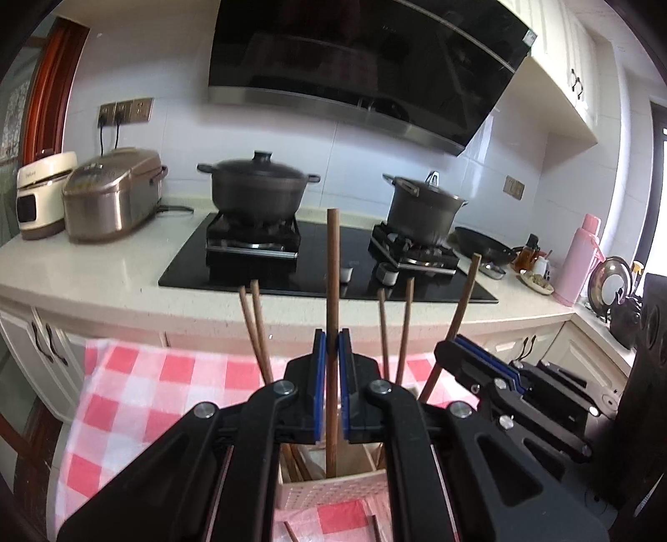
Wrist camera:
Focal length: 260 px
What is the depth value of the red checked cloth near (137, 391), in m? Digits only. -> 0.279
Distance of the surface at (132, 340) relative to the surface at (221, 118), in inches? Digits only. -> 28.3
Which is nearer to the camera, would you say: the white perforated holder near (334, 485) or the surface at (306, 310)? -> white perforated holder near (334, 485)
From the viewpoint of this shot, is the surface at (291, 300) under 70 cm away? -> yes
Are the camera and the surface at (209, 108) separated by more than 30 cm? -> yes
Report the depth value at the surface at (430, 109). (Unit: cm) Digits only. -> 67.0
